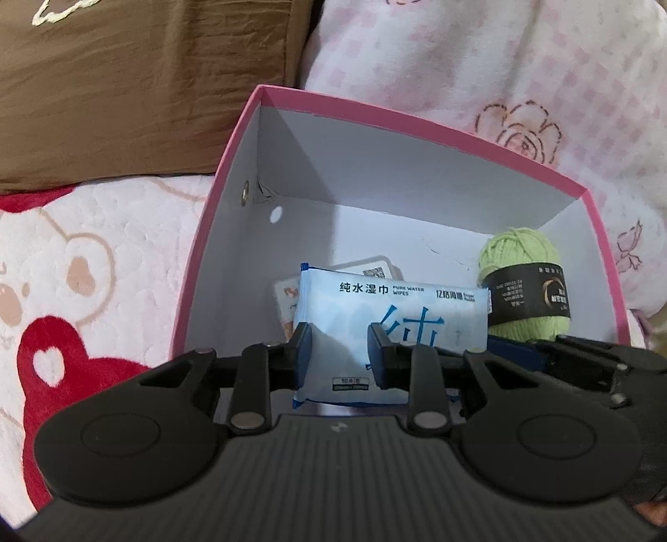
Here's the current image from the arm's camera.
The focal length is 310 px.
<question>Please tell me whether the pink flowered blanket located at (521,75) or the pale blue wet wipes pack located at (392,321) is farther from the camera. Answer in a sentence.</question>
<answer>Given the pink flowered blanket located at (521,75) and the pale blue wet wipes pack located at (392,321), the farther one from the lens is the pink flowered blanket.</answer>
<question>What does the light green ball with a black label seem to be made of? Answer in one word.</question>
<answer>Yarn</answer>
<question>Checking: how far is the bear-patterned blanket located at (84,271) from my camera right now? Answer in a sentence.</question>
<answer>From the lens, the bear-patterned blanket located at (84,271) is about 7.2 inches away.</answer>
<question>whats closer to the camera the pink box located at (417,121) or the spot at pixel (282,147)
Answer in a sentence.</question>
<answer>The pink box located at (417,121) and the spot at pixel (282,147) differ in depth, and the closer of them is the pink box located at (417,121).</answer>
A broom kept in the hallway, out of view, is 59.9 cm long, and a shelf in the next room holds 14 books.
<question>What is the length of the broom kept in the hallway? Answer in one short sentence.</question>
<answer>The broom is 59.9 cm long.</answer>
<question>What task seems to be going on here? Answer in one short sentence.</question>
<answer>A gripper seems to be picking up or placing a pack of wet wipes in a box.</answer>
<question>Estimate the distance between the camera and the spot at pixel (238,231). Answer in a sentence.</question>
<answer>In this image, the depth of the spot at pixel (238,231) is roughly 7.7 inches.</answer>
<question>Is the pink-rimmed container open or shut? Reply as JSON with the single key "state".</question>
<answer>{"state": "open"}</answer>
